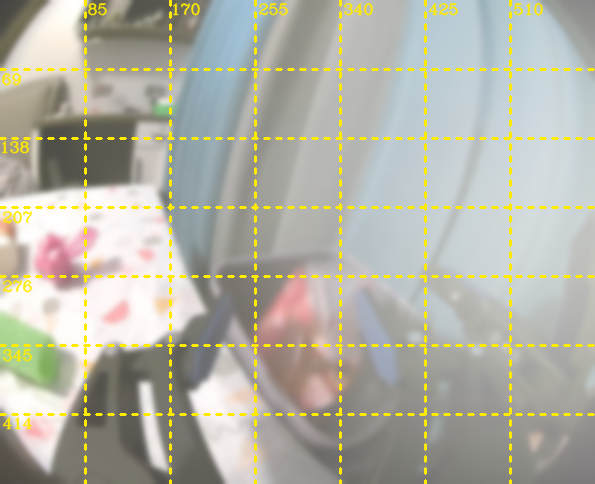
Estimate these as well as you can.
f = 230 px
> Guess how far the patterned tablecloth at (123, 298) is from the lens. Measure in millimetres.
The depth is 191 millimeters.
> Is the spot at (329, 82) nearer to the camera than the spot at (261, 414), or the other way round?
The spot at (261, 414) is closest.
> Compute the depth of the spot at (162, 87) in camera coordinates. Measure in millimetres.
Depth: 1234 millimeters.
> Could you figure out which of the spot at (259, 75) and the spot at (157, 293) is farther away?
The spot at (259, 75) is deeper.
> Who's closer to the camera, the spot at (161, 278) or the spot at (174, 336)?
The spot at (174, 336), it seems.
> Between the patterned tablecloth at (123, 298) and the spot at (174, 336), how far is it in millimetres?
~191 millimeters
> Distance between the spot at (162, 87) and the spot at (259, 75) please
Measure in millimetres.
Approximately 1578 millimeters.
